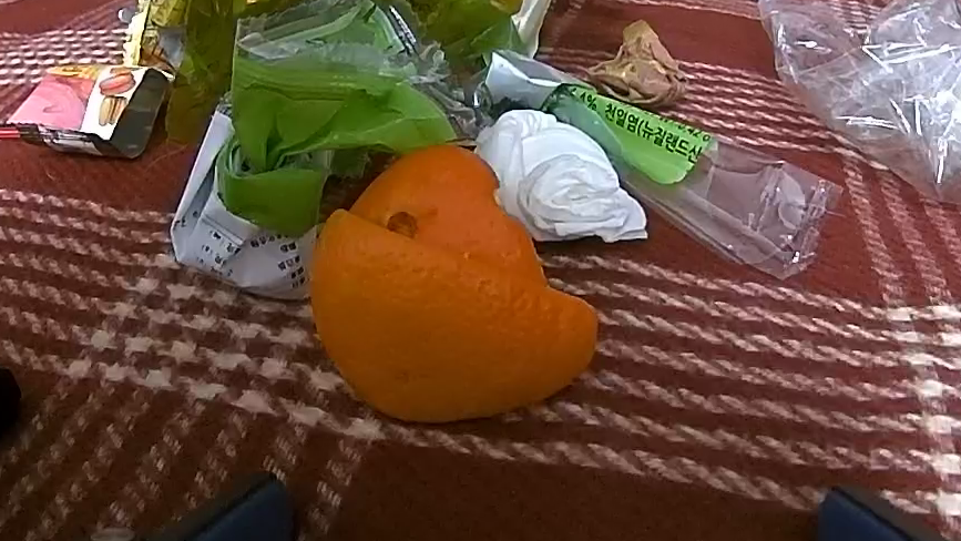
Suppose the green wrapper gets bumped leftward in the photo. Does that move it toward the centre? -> No
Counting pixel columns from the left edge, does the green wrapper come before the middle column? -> Yes
